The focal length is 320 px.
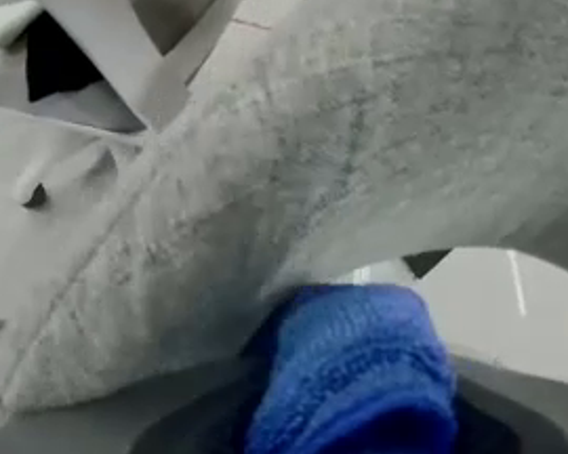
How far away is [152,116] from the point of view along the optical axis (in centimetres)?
35.7

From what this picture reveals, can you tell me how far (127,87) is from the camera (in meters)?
0.32

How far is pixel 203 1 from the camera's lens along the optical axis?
414mm

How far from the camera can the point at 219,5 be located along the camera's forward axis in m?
0.42

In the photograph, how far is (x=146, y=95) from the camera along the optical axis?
1.116 ft

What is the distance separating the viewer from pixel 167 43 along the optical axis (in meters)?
0.35
